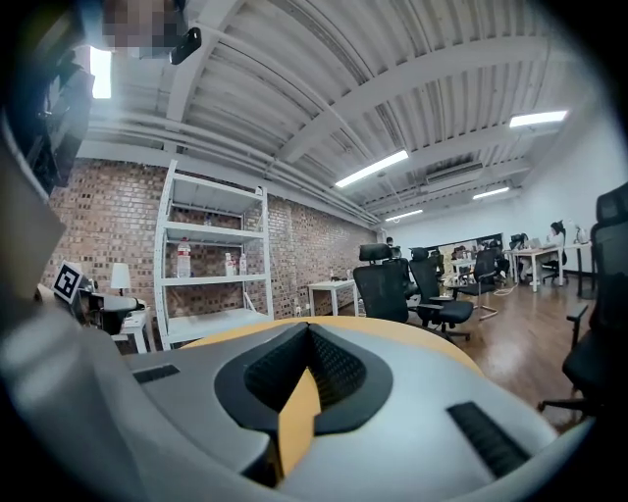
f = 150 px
For my depth test, please say which of point <422, 205> and point <287, 175> is the farther object.
A. point <287, 175>
B. point <422, 205>
Answer: B. point <422, 205>
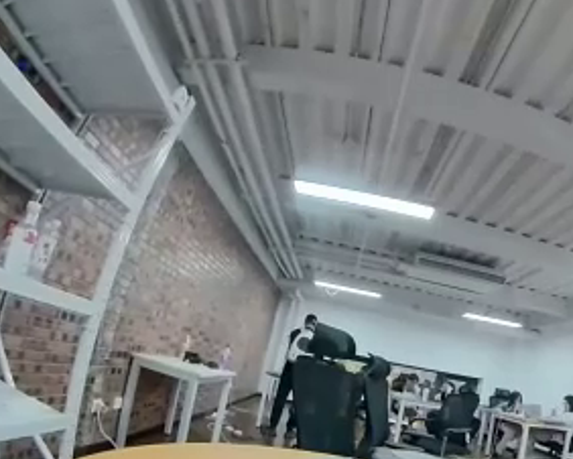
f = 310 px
For my depth test, please say which of point <502, 374> and point <189, 106> is the farther object.
A. point <502, 374>
B. point <189, 106>
Answer: A. point <502, 374>
